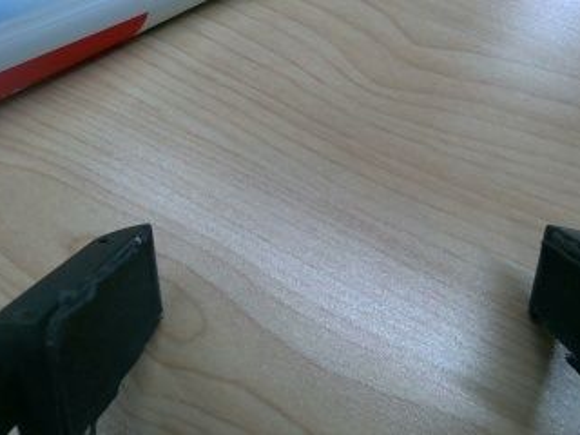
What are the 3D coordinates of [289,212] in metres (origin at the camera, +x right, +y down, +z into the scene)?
(0.000, -0.001, 0.111)

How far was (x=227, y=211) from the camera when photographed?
112 mm

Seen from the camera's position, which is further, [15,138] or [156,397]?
[15,138]

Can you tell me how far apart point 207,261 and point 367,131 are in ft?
0.205

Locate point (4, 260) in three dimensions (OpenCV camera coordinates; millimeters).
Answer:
(-76, 11, 109)

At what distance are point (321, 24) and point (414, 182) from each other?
0.074m

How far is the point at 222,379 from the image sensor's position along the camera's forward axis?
0.303ft

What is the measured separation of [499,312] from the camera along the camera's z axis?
0.096m

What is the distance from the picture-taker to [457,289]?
0.099 m

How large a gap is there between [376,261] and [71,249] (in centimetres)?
8.2

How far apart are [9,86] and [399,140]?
123mm

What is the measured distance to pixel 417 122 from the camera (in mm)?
123

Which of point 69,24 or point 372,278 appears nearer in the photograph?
point 372,278

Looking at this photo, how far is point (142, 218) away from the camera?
0.112 meters

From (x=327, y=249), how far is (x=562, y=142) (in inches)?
3.23

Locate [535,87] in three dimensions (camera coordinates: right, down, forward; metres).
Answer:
(0.083, -0.044, 0.128)

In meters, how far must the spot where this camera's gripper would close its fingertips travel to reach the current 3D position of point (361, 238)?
0.007

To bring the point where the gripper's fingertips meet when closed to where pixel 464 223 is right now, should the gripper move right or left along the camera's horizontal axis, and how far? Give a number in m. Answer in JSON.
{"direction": "right", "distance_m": 0.034}

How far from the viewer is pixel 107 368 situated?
6.7 cm

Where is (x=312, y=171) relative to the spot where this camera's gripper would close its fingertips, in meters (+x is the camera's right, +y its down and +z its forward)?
(-0.008, -0.020, 0.005)

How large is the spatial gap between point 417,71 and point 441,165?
3.9 centimetres

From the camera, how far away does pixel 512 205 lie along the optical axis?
0.357 feet

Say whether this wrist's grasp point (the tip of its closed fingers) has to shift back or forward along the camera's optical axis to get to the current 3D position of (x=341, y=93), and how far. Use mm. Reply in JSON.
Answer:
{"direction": "forward", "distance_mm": 18}

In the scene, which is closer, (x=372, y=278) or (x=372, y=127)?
(x=372, y=278)

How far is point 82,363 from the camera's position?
0.061 metres
